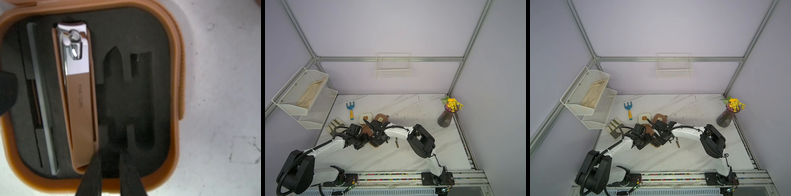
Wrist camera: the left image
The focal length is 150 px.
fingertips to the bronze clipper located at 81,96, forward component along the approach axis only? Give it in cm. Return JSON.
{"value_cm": 0.7}

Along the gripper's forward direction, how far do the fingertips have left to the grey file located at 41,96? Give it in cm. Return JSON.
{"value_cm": 1.1}

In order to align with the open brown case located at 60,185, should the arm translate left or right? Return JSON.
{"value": "left"}

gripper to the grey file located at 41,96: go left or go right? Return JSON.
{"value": "left"}

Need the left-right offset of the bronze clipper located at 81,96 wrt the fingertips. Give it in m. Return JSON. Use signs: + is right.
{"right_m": -0.016}

